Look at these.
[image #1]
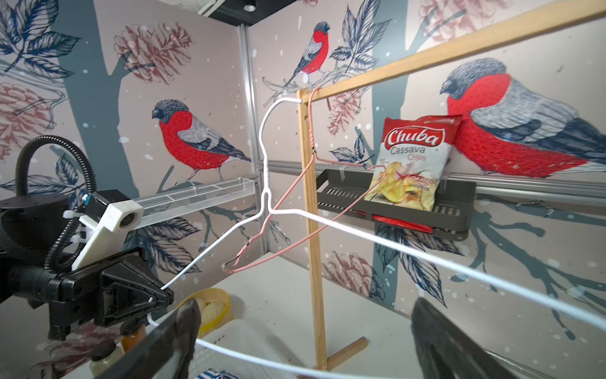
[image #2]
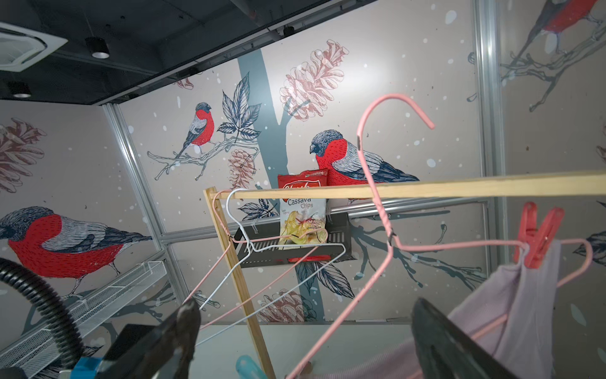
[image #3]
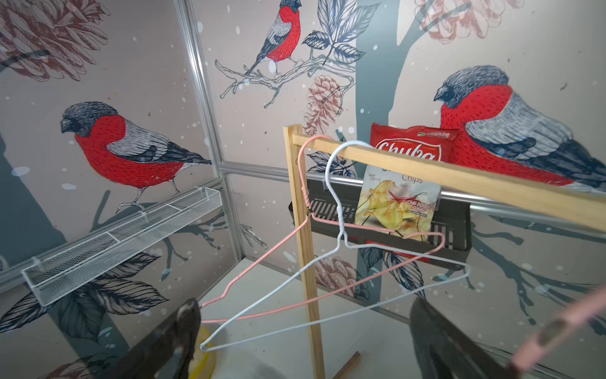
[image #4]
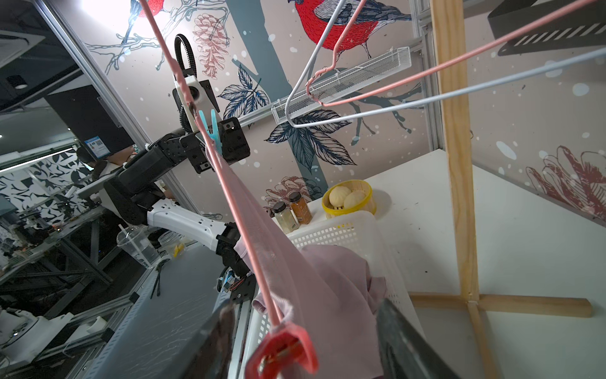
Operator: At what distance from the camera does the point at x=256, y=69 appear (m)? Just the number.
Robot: 0.729
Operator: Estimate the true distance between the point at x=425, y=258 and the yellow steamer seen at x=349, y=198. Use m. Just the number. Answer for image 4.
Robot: 0.254
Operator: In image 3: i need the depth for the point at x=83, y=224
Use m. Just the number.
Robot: 0.541
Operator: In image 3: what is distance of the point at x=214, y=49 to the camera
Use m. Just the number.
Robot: 0.686
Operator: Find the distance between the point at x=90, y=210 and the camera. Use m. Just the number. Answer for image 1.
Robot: 0.249
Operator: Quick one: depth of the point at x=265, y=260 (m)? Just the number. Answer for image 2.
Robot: 0.659
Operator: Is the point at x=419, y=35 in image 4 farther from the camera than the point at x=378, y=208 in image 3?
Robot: yes
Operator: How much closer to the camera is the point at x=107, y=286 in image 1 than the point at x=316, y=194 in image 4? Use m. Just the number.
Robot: 0.686
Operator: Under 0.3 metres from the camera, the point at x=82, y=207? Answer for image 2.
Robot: no
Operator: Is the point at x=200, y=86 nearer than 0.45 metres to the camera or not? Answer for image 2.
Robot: no
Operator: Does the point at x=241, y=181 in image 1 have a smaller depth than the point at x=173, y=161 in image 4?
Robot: no
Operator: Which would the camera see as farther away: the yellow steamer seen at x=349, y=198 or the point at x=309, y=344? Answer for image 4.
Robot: yellow steamer seen at x=349, y=198
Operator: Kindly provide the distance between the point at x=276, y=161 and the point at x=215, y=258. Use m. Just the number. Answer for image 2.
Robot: 0.504
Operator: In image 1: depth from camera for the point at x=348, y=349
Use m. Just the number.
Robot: 0.551
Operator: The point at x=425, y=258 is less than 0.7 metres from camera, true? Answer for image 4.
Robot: yes
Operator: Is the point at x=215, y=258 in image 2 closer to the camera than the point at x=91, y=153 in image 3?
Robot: no
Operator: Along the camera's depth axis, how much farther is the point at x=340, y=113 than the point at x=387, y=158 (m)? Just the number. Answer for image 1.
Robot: 0.158
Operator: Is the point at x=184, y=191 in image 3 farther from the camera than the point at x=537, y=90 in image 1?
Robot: yes
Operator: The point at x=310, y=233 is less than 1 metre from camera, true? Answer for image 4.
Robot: yes
